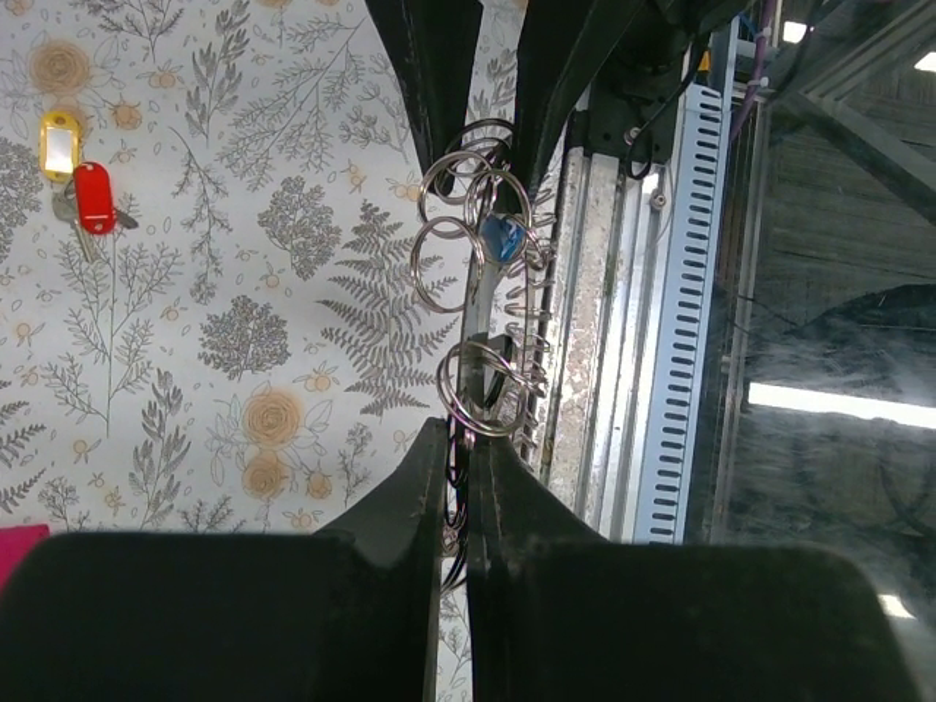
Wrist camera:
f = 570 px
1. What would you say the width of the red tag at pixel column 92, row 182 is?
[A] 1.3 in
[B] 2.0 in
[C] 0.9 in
C
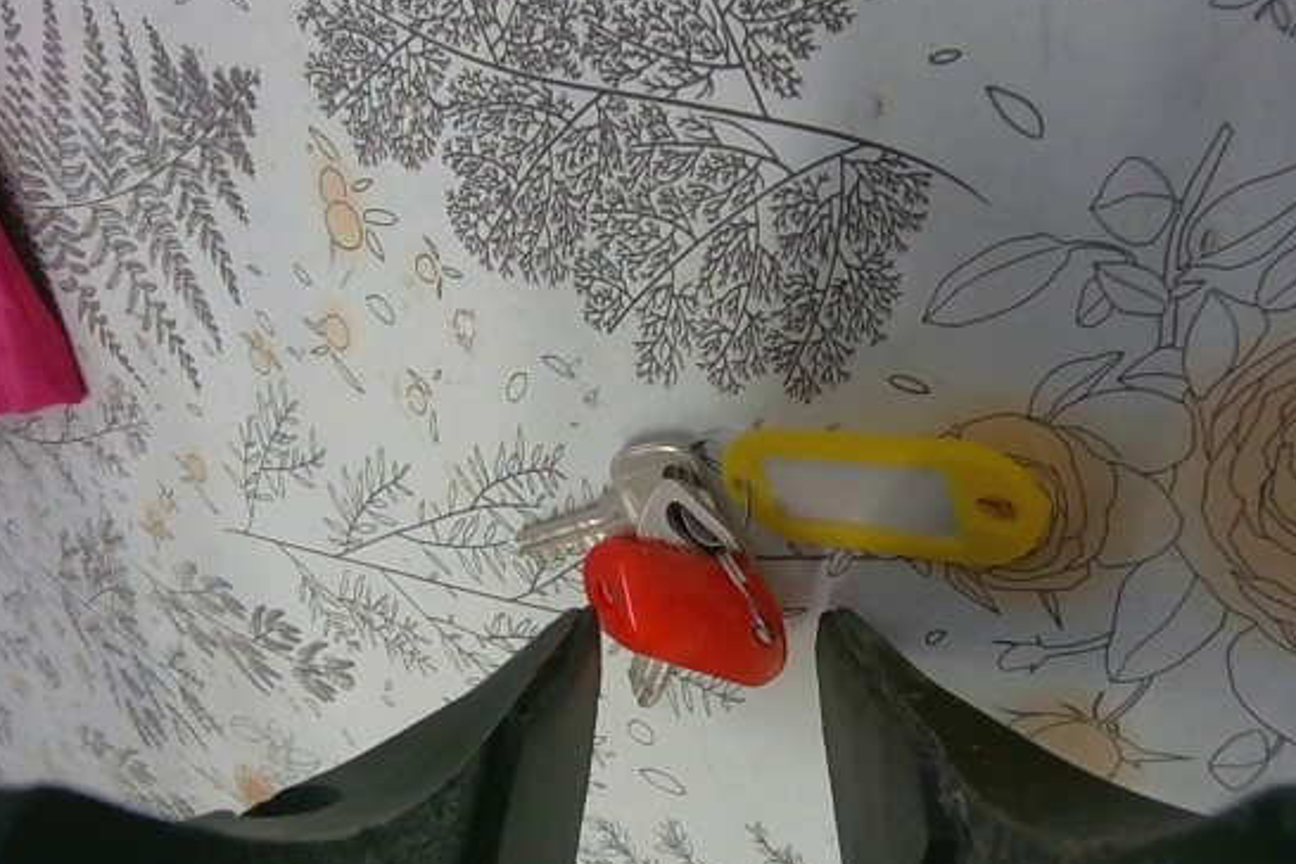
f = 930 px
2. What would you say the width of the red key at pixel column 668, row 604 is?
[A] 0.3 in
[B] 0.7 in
B
